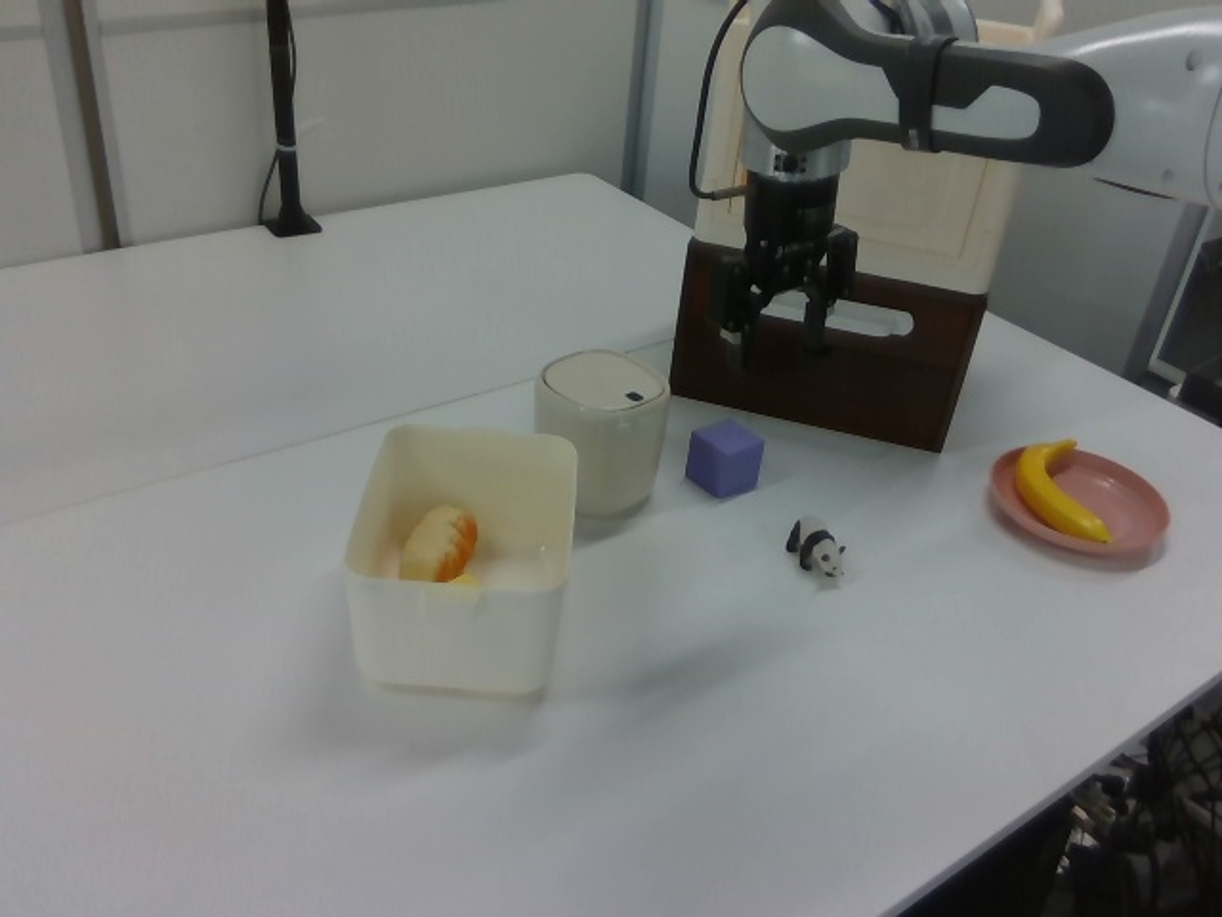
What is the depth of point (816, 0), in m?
0.738
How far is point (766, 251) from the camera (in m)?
0.951
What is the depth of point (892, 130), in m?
0.719
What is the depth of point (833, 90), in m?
0.732
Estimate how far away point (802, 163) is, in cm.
89.3
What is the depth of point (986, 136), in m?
0.680
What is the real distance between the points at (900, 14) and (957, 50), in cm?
9.9
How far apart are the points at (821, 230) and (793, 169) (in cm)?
6.3
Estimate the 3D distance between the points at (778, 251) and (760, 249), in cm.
1.7
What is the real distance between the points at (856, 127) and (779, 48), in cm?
7.1
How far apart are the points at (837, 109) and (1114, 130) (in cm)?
16.9
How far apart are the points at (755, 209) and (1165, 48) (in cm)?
35.9
